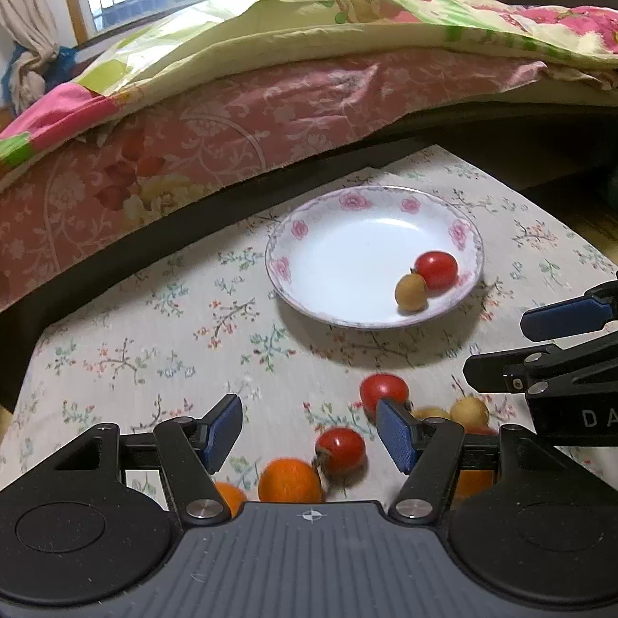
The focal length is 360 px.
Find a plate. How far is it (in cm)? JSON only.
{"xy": [337, 258], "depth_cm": 31.4}
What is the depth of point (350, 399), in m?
0.232
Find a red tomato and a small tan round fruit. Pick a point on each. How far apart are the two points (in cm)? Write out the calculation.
Red tomato: at (437, 266), depth ≈ 25.5 cm
Small tan round fruit: at (411, 294), depth ≈ 24.3 cm
Offset in the image plane ≈ 3.4 cm
Depth offset = 25.5 − 24.3 = 1.2 cm
Total distance = √(offset in the image plane² + depth offset²) = √(3.4² + 1.2²) = 3.6 cm
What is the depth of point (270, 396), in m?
0.242
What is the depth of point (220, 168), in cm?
33.0
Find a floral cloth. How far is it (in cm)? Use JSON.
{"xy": [197, 327], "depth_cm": 29.4}
